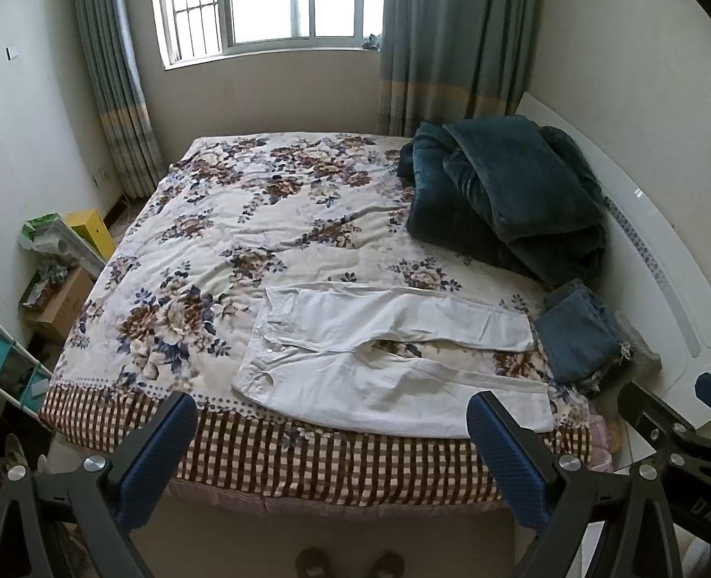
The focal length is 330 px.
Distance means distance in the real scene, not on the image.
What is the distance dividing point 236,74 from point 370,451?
2.141m

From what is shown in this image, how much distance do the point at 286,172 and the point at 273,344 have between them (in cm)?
92.9

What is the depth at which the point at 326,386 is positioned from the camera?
0.790m

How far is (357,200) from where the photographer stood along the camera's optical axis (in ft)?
4.373

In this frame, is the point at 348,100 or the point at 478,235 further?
the point at 348,100

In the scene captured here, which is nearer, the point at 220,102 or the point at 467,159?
the point at 467,159

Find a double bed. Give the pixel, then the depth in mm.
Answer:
(234,234), 1162 mm

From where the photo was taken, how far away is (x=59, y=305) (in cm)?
118.7

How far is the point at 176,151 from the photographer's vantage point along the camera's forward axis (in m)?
2.020

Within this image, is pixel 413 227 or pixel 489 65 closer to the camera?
pixel 413 227

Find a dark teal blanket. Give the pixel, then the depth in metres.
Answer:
[505, 192], 0.986 metres

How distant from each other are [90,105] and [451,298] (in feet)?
8.475

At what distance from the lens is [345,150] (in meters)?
1.609

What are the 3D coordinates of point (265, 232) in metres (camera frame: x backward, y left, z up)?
(-1.179, 0.337, 0.215)

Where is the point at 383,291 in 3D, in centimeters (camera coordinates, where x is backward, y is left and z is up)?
(-103.0, -8.9, -0.8)

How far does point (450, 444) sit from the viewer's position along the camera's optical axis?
28.35 inches

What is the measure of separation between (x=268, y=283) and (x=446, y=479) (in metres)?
0.776

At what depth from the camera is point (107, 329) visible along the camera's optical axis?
85.0 centimetres

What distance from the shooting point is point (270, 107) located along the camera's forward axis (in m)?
1.835
